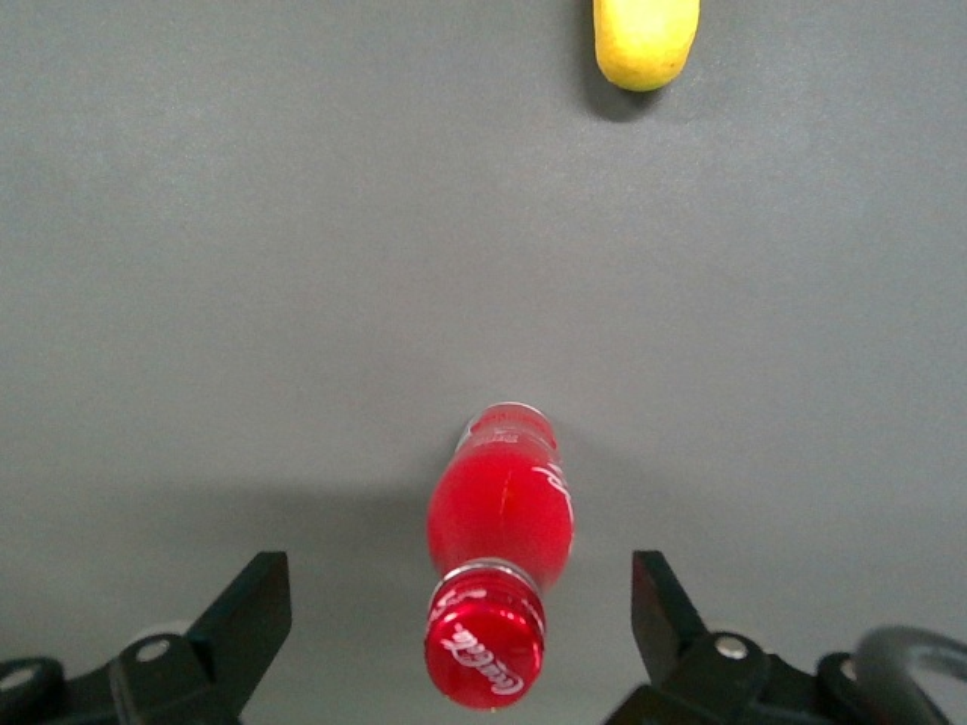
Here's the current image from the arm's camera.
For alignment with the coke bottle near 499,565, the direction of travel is right.
